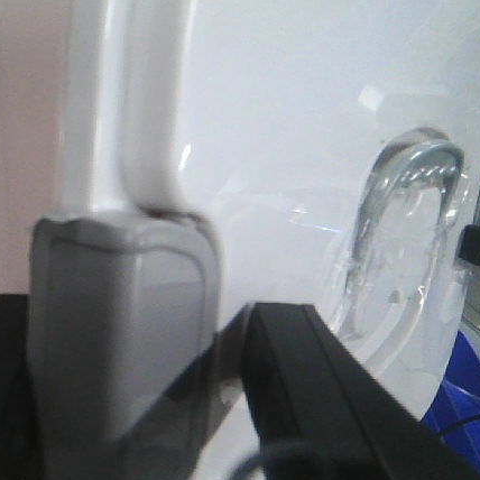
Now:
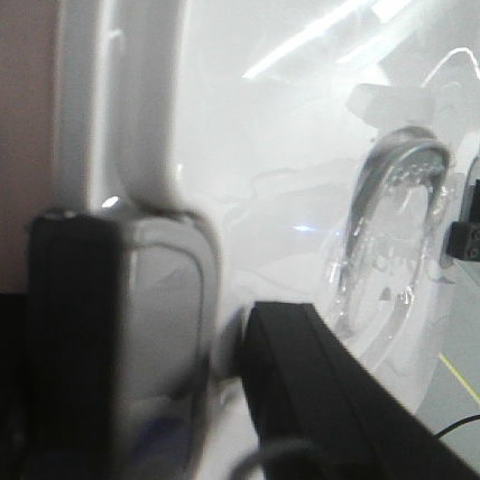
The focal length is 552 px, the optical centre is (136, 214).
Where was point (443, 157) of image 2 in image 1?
[457, 159]
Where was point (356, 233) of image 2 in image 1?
[363, 235]
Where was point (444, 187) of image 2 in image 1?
[458, 189]
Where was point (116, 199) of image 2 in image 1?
[118, 200]
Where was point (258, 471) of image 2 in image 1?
[258, 472]
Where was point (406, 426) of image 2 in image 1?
on the gripper
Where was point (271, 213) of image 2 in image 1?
[277, 216]
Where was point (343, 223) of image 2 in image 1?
[350, 225]
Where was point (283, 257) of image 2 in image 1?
[288, 260]
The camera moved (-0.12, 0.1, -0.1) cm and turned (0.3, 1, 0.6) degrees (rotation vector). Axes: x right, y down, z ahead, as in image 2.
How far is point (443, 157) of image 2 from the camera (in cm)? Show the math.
Same point in image 1: (457, 159)
Lens distortion: small
With the camera's turn undone = (457, 159) rotated by (-0.3, -1, -0.6) degrees = (444, 159)
Shift in y = 159 - 157 = 2 px, too small to triangulate
Depth by eye ≈ 19.3 cm
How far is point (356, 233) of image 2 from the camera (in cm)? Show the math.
Same point in image 1: (363, 235)
Lens distortion: small
With the camera's turn undone = (363, 235) rotated by (-0.3, -1, -0.6) degrees = (352, 235)
Shift in x = 352 - 356 = -4 px, too small to triangulate
Depth by eye ≈ 15.9 cm
